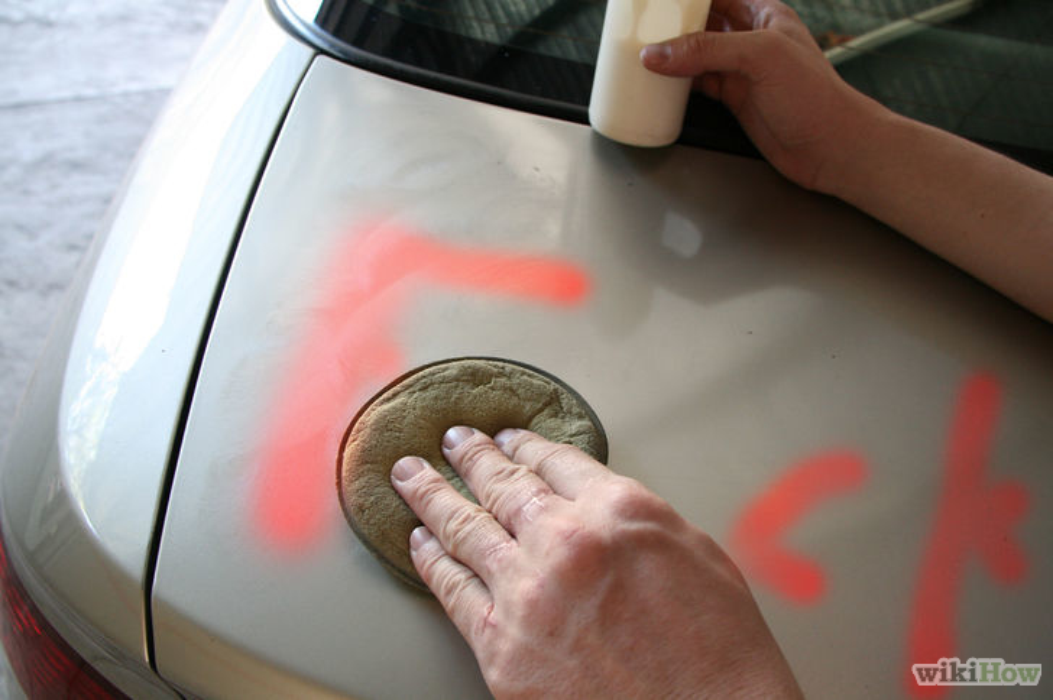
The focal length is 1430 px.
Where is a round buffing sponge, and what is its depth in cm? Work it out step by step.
Position in the image: (427, 425)
Endpoints: (340, 498), (554, 379)
Size in the image = √((554 - 340)² + (498 - 379)²) = 245 px
Physical size ≈ 11.5 cm
Depth = focal length × physical size / size in the image = 1430 × 11.5 / 245 = 67.1 cm
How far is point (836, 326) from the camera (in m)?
0.741
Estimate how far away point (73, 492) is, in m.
0.641
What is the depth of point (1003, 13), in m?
0.839
